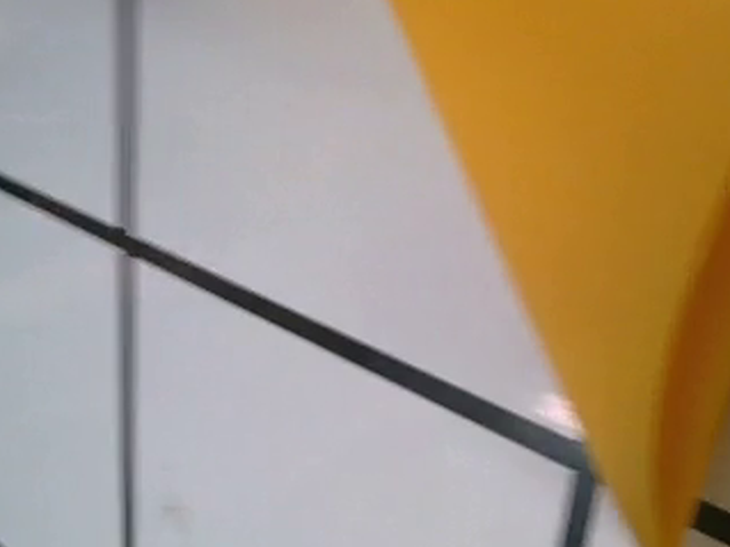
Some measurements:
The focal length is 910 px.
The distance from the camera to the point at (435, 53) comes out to one hundred twelve millimetres.
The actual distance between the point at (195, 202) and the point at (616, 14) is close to eighty-three millimetres.
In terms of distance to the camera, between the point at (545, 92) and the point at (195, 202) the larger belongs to the point at (195, 202).
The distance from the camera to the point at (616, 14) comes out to ninety-three millimetres.
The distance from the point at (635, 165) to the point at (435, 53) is thirty millimetres.
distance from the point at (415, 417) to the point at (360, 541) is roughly twenty-six millimetres
